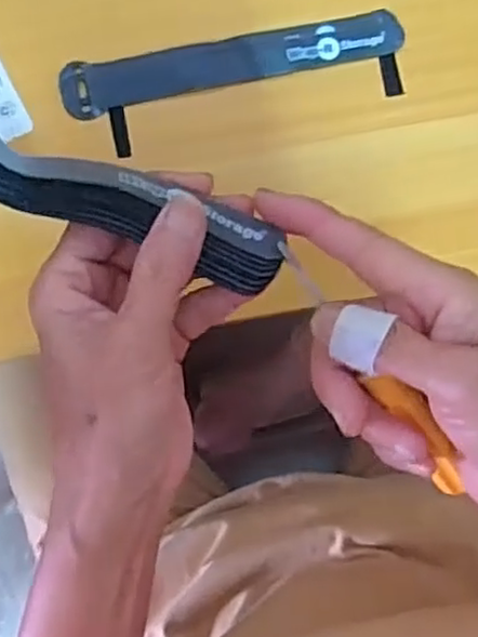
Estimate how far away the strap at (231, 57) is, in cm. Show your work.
Endpoints: (61, 94), (404, 36)
Real size ≈ 20.7 cm
Apparent size = √((404 - 61)² + (94 - 36)²) = 348 px
Focal length ≈ 720 px
Depth = focal length × real size / apparent size = 720 × 20.7 / 348 = 42.8 cm
